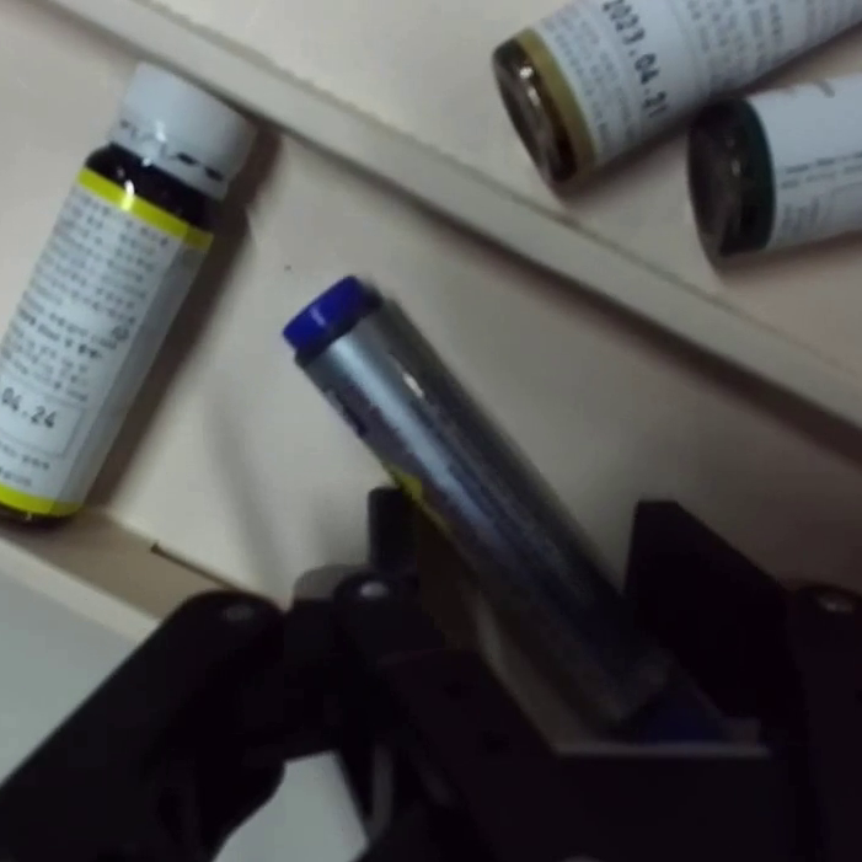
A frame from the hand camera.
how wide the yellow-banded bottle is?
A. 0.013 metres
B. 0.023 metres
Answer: B
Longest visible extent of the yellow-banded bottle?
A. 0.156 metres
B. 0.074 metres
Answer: B
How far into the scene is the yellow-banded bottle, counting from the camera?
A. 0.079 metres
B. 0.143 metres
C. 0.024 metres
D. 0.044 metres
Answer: B
